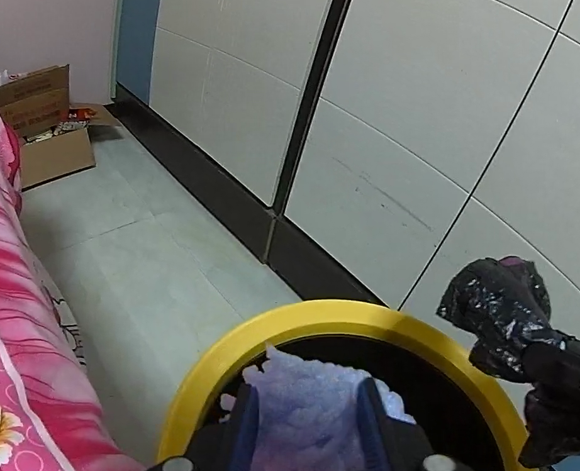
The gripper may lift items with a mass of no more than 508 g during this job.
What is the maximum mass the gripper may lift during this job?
The gripper may lift at most 508 g.
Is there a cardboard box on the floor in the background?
Yes, there is.
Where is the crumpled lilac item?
The crumpled lilac item is in the round bin.
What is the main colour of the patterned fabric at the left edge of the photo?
The patterned fabric is mainly pink.
What is the true 3D distance from the yellow-rimmed bin at x=204, y=392 to point x=36, y=194?
124.6 centimeters.
Verify: the black bag at x=494, y=305 has smaller depth from the camera than the crumpled lilac foam wad at x=307, y=449.
No.
Check whether the distance from the camera to the yellow-rimmed bin at x=204, y=392 is below 30 centimeters.
Yes.
